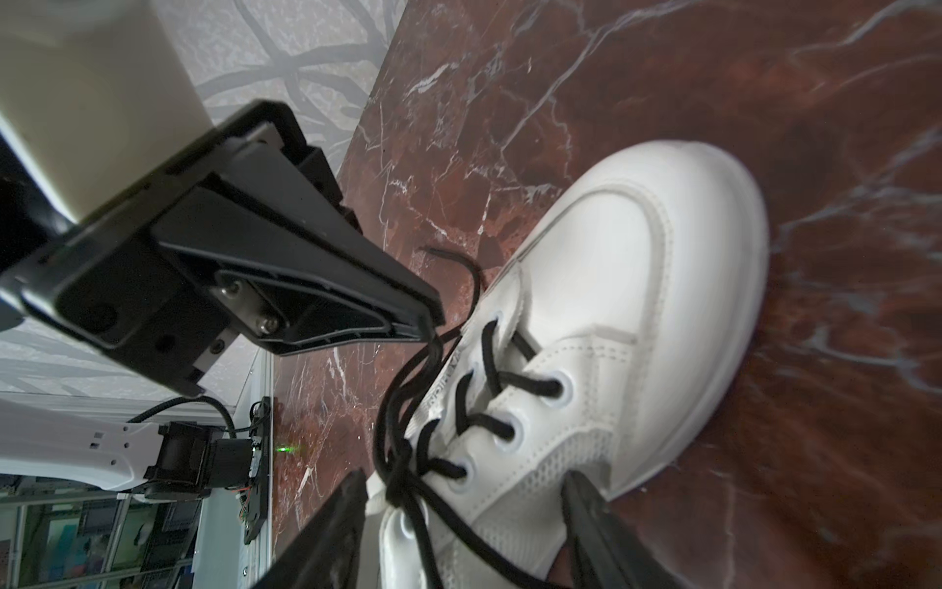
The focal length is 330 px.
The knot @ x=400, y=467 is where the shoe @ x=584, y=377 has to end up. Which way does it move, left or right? Left.
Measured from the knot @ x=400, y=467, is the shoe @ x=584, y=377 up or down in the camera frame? Up.
